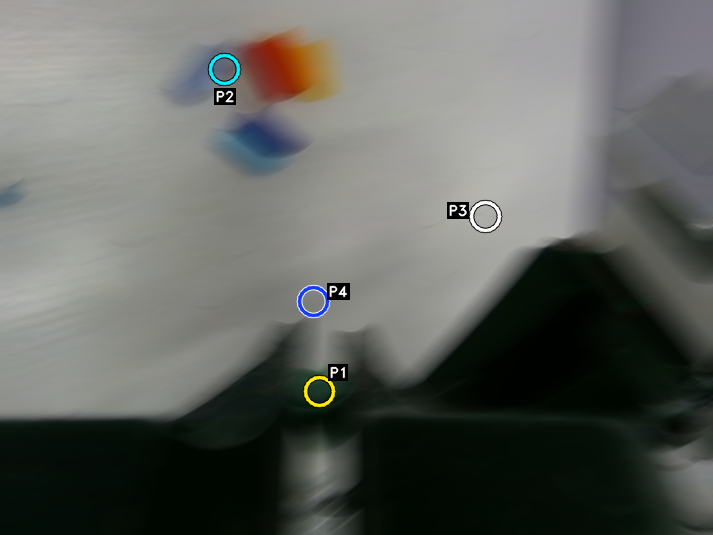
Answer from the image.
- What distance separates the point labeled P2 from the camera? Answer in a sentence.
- I'd estimate 9.5 in.
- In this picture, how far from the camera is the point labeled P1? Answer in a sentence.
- Its depth is about 4.4 in.
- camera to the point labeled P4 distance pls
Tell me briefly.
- Roughly 12.8 in from the viewpoint.
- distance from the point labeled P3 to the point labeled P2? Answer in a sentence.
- It comes to 11.7 in.
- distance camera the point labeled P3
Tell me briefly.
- Close to 18.3 in.
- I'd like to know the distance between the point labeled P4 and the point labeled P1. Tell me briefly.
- Close to 8.4 in.
